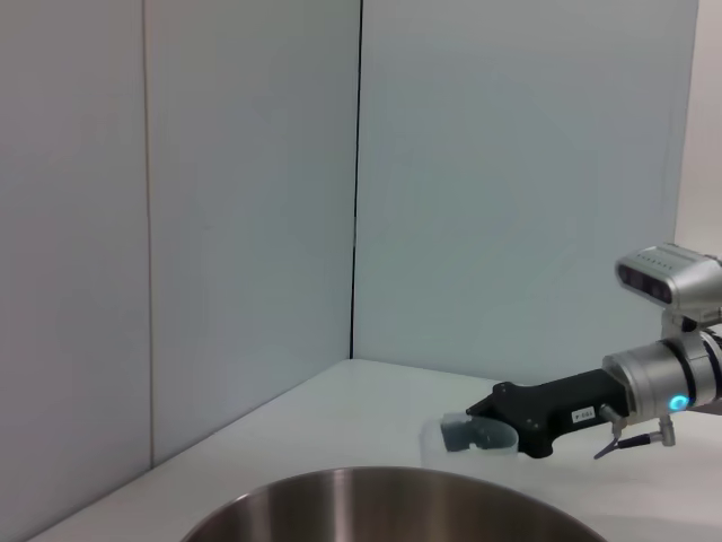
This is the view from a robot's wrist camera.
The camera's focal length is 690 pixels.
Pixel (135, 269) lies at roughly 578 millimetres from the camera.
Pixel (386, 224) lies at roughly 939 millimetres from the camera.
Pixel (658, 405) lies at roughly 518 millimetres from the camera.
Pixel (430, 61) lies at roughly 883 millimetres from the camera.
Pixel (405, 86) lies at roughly 901 millimetres from the camera.
